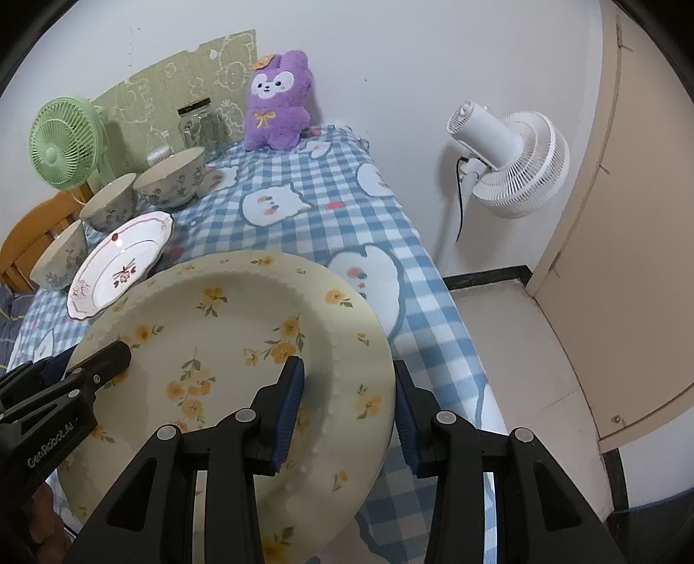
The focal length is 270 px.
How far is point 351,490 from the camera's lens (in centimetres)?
7.7

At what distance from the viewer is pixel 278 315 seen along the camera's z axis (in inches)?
6.10

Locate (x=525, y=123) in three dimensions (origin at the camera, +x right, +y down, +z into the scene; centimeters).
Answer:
(40.3, -39.1, 39.8)

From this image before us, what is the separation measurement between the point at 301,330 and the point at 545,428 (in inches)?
41.93

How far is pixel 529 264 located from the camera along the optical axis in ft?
3.449

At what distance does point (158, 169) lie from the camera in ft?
1.059

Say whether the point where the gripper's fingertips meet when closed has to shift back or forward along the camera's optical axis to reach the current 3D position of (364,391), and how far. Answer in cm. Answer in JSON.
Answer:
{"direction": "back", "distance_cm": 2.7}

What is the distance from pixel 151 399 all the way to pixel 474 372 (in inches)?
8.34

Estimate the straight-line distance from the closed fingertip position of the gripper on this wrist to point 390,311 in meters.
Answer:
0.079

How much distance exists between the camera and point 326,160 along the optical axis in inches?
14.89

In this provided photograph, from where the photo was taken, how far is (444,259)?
0.956 m

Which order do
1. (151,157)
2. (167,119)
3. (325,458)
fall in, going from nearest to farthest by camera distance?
(325,458) → (151,157) → (167,119)

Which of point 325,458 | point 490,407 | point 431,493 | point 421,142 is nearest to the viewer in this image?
point 325,458

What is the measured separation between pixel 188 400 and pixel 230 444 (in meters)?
0.093

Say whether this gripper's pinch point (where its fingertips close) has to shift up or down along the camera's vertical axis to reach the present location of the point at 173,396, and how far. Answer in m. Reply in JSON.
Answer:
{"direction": "down", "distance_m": 0.023}

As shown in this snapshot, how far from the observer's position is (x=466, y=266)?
102.6 cm

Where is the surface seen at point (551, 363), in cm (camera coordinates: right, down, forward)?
(87.5, 27.8, 86.0)

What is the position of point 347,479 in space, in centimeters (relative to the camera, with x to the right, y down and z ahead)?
(0.1, 6.5, 8.0)

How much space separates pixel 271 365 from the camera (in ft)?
0.460

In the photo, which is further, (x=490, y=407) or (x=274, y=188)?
(x=274, y=188)

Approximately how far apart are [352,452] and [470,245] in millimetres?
1006

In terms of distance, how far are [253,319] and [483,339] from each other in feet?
3.413

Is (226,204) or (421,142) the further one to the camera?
(421,142)

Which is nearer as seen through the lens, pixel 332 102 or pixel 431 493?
pixel 431 493

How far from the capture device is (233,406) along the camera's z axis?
0.127m

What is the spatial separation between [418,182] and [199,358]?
71.6 cm

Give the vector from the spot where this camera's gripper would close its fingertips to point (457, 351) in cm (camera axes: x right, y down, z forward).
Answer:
(7.7, 0.0, 4.2)
